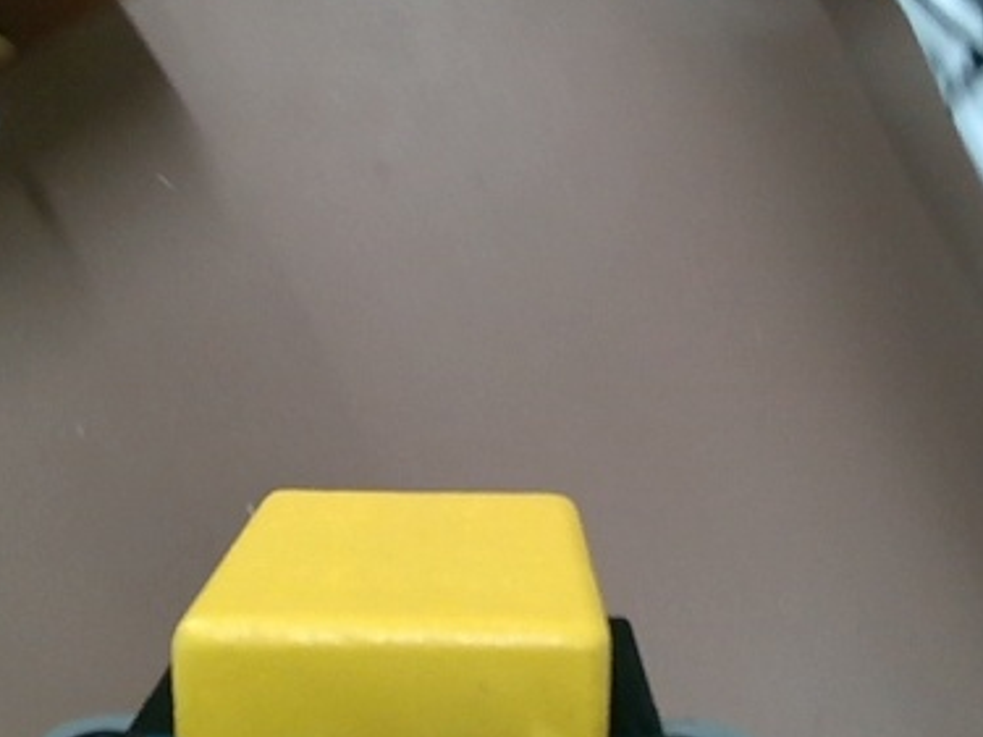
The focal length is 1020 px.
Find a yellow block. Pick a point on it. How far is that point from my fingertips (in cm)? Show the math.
Where the fingertips would meet: pixel (422, 672), depth ≈ 16.4 cm
Yellow block: pixel (391, 659), depth ≈ 11.6 cm
Forward = object depth - fingertip depth = 11.6 - 16.4 = -4.8 cm
Right of the fingertips ≈ 0.0 cm
Down from the fingertips ≈ -1.9 cm
Straight-line distance = √(forward² + right² + down²) = √((-4.8)² + 0.0² + (-1.9)²) = 5.2 cm
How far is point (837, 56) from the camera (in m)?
0.590
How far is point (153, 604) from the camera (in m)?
0.558
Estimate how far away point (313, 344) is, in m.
0.568
